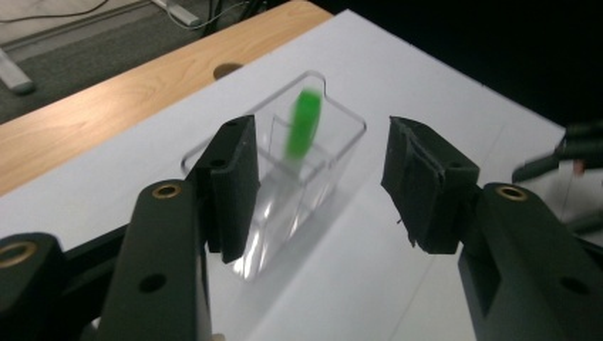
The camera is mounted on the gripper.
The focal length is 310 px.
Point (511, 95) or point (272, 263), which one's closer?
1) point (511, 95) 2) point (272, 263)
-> 2
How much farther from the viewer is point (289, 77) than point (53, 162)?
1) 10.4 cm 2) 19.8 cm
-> 1
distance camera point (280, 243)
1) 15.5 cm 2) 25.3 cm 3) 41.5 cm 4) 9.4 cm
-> 2
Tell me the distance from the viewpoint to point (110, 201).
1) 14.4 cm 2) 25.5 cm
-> 2
